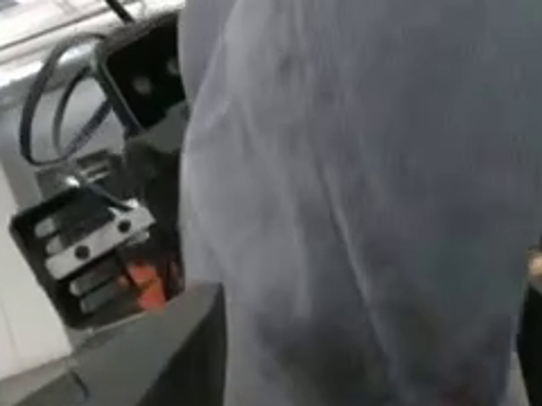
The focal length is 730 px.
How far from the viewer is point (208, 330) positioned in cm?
9.0

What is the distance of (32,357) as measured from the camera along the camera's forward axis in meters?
5.648

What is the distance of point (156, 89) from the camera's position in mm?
350

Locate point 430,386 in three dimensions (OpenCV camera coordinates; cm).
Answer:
(2.3, 2.6, 10.3)

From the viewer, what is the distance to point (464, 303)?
9.9 centimetres

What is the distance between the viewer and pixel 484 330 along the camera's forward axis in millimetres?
99

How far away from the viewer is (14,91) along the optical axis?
5619mm

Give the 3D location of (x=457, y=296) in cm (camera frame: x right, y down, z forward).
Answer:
(2.6, 1.3, 9.8)

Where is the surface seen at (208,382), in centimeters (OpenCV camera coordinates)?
(-0.8, 2.2, 9.1)

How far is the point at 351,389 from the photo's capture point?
0.108 metres

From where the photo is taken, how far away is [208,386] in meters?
0.091

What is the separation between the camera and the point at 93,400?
69 millimetres
